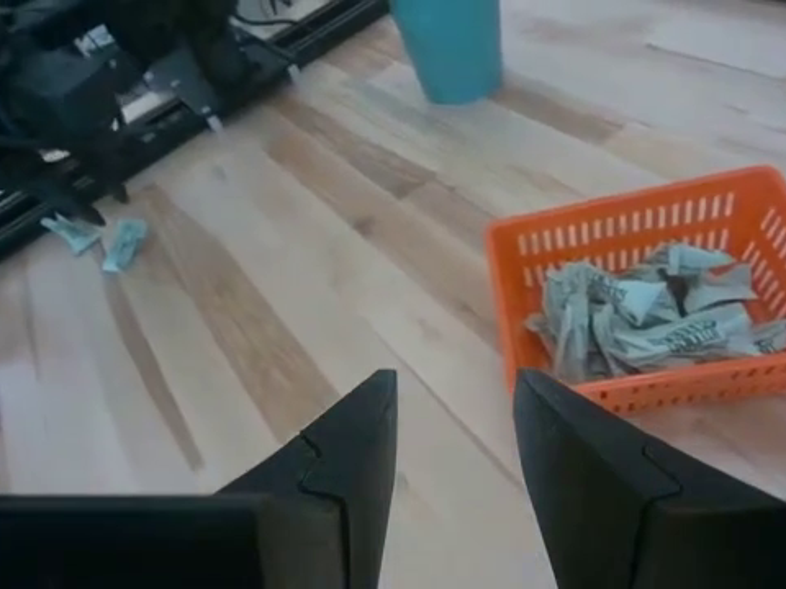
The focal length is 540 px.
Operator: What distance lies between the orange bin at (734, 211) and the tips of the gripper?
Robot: About 26.1 cm.
